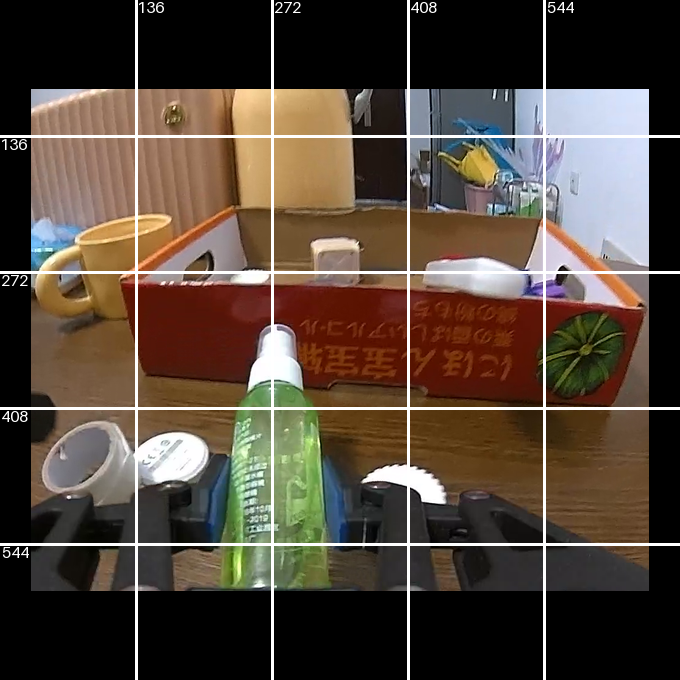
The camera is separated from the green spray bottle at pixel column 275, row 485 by 4.6 inches.
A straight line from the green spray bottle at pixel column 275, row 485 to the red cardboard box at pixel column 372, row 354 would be 6.0 inches long.
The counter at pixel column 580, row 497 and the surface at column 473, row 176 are 101.3 inches apart.
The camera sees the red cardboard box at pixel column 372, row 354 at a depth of 10.3 inches.
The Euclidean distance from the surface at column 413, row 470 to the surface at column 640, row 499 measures 5.1 inches.
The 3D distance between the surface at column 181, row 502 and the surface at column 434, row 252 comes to 15.8 inches.
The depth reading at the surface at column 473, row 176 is 96.7 inches.
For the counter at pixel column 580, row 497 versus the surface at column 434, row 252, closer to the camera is the counter at pixel column 580, row 497.
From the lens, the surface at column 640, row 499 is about 7.4 inches away.
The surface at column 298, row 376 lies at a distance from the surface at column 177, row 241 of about 8.7 inches.
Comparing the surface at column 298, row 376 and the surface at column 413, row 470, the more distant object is the surface at column 413, row 470.
